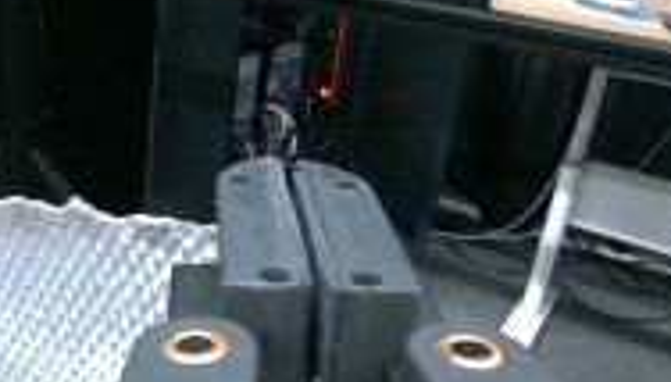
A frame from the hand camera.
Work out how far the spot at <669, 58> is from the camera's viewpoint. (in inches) about 39.0 in
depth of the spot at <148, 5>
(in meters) about 1.532 m
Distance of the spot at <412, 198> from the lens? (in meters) about 1.749 m
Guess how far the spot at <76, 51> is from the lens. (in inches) about 62.8 in
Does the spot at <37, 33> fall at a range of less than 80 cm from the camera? no
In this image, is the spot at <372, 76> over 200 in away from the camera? no
